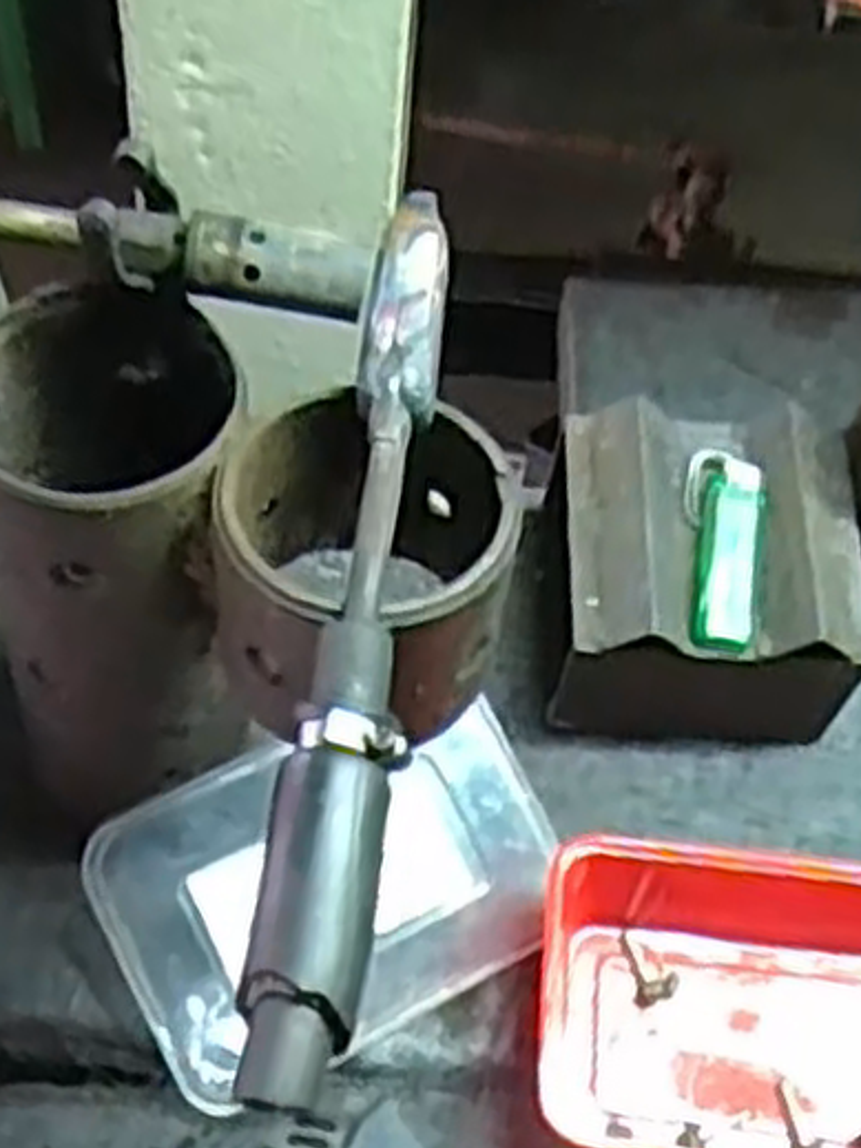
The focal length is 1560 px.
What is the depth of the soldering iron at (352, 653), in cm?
41.8
